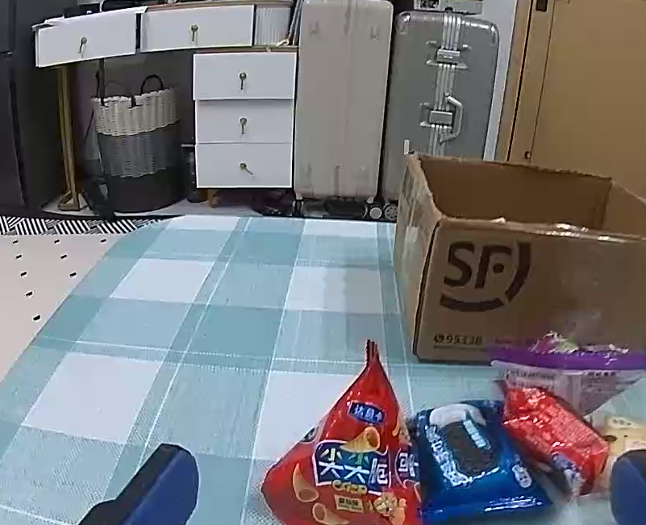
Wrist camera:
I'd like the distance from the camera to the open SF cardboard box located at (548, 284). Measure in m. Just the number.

0.36

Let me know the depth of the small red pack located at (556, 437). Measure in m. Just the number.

0.26

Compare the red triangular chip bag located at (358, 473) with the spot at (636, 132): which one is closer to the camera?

red triangular chip bag located at (358, 473)

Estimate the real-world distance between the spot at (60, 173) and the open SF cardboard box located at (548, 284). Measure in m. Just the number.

2.64

